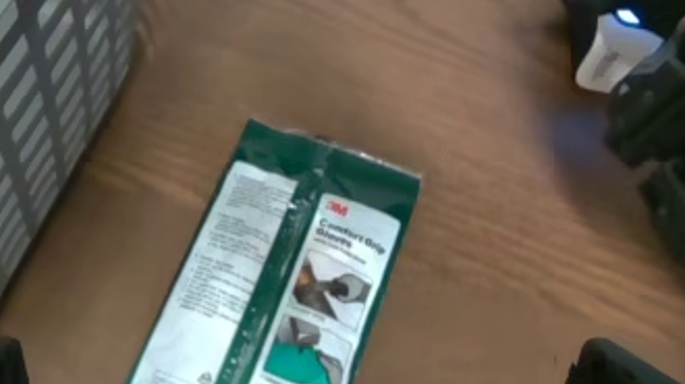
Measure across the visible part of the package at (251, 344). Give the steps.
Physical span ≈ 13.0 cm
Edges: (163, 311), (351, 382)
Apparent span = √((351 - 163)² + (382 - 311)²) = 201 px
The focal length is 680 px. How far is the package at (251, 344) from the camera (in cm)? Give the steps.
Depth = focal length × physical span / apparent span = 680 × 13.0 / 201 = 44.0 cm
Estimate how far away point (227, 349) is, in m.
0.429
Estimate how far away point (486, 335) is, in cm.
46.8
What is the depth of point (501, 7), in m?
0.623
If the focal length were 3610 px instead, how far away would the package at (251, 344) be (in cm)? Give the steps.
Depth = focal length × physical span / apparent span = 3610 × 13.0 / 201 = 233.5 cm
